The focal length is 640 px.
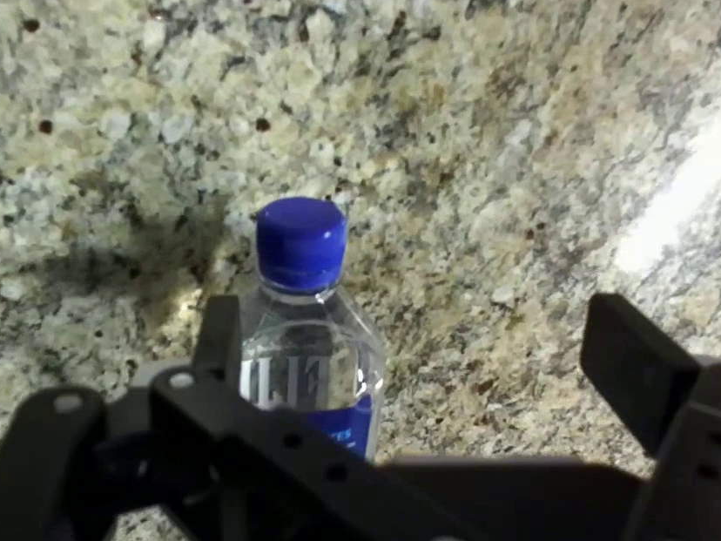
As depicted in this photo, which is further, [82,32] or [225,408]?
[82,32]

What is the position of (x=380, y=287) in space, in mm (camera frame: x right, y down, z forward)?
(8, 7, 275)

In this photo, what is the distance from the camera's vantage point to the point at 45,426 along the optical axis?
9.6 cm

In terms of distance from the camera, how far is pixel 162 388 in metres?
0.109

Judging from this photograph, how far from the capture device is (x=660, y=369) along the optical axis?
0.445 ft

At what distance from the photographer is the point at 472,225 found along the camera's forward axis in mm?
269

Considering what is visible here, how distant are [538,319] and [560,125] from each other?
0.092 m

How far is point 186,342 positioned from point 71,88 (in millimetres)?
113

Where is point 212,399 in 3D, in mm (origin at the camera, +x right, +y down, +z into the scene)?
(-26, 22, 108)

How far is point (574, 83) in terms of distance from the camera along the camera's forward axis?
24.7 centimetres

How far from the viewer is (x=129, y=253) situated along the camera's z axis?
0.240 meters

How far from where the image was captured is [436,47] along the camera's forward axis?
22.8 centimetres

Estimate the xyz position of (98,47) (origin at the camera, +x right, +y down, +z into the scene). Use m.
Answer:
(-0.086, -0.073, 0.201)

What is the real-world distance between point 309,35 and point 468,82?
0.202 feet

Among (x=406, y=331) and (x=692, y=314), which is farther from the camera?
(x=692, y=314)

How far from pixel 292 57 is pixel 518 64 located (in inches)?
3.27

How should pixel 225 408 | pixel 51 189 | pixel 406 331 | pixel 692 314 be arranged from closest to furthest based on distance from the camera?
1. pixel 225 408
2. pixel 51 189
3. pixel 406 331
4. pixel 692 314

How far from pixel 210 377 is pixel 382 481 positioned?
44mm

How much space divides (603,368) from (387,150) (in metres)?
0.119

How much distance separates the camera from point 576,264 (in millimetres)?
292

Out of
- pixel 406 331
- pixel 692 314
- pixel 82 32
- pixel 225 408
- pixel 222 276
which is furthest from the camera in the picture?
pixel 692 314

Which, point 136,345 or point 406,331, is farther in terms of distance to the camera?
point 406,331

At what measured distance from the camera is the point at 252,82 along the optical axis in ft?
0.717
